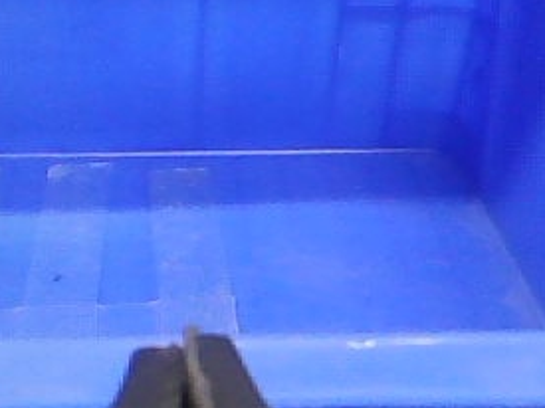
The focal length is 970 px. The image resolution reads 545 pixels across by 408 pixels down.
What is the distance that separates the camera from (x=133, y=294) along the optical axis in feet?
1.263

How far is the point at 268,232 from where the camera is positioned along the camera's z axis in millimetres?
421

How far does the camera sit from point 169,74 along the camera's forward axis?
1.437 ft

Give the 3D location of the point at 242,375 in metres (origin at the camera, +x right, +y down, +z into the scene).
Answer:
(-0.003, 0.018, 0.104)

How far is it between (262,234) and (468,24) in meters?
0.132

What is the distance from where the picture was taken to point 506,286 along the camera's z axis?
0.403 m

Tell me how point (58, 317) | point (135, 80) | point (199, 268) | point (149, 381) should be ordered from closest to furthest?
1. point (149, 381)
2. point (58, 317)
3. point (199, 268)
4. point (135, 80)

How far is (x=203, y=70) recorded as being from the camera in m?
0.439

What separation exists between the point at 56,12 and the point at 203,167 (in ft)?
0.328

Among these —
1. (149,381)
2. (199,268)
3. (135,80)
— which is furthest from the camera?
(135,80)

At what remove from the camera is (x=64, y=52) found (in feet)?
1.395

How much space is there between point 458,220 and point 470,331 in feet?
0.225

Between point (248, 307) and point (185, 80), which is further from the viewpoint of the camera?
point (185, 80)

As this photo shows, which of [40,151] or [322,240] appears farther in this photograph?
[40,151]

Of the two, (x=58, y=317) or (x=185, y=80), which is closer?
(x=58, y=317)

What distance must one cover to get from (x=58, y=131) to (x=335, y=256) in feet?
0.468

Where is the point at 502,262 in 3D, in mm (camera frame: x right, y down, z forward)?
(94, 24, 414)

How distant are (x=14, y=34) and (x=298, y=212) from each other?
148 millimetres

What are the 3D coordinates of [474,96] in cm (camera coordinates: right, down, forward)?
(9.1, -4.9, 44.8)

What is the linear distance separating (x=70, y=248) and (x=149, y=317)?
0.054 metres

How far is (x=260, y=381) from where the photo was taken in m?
0.156

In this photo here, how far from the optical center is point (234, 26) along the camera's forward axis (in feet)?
1.406

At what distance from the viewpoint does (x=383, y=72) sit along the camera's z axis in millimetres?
451
